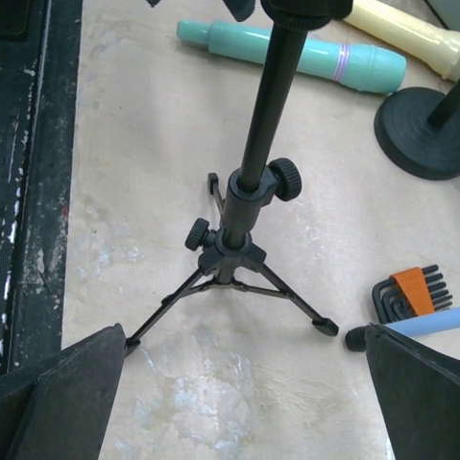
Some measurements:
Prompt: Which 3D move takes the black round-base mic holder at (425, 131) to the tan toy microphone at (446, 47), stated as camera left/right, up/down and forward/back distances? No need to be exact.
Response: Right: 35 millimetres / up: 98 millimetres / forward: 30 millimetres

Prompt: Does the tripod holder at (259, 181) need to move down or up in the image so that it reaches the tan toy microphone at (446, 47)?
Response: Up

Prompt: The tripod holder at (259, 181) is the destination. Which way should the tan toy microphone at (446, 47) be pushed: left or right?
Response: Left

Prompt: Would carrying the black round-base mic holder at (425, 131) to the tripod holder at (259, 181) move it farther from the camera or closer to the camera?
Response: Closer

